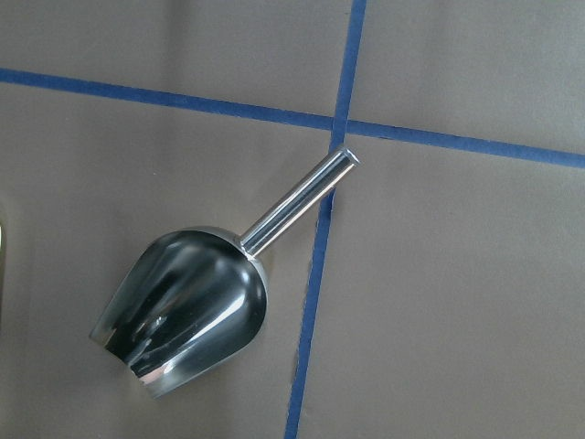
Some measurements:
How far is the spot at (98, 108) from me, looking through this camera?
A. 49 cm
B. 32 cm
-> B
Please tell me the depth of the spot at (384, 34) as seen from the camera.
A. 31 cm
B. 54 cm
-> A
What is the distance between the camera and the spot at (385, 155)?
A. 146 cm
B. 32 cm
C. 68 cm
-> B
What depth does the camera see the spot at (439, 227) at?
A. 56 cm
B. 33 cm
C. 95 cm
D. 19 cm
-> B
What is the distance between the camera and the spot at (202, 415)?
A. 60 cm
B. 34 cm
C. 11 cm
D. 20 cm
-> B
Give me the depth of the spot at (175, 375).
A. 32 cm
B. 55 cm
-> A
